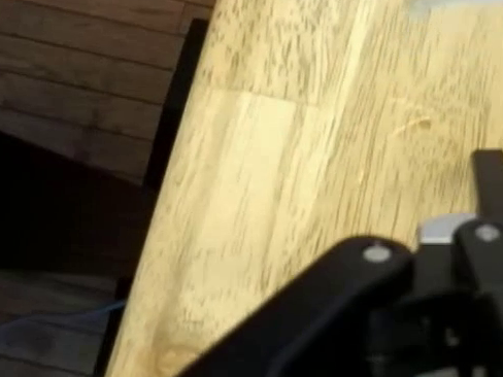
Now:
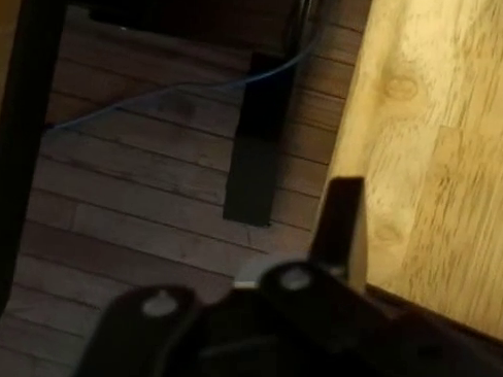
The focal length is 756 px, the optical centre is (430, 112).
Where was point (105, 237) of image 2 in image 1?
out of view
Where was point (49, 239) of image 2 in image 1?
out of view
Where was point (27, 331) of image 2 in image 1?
out of view
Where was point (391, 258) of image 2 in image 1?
out of view
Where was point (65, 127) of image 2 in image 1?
out of view
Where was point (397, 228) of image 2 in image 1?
out of view
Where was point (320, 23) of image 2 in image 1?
hidden
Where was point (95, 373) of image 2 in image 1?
on the gripper
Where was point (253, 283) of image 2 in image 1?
on the gripper
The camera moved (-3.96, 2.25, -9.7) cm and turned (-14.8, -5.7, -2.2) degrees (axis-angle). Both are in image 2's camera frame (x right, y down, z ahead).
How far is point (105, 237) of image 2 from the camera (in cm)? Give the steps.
Match in image 1: out of view, so can't triangulate
Depth by eye: about 134.6 cm
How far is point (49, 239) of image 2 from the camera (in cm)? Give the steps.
Match in image 1: out of view, so can't triangulate
Depth by eye: about 135.5 cm
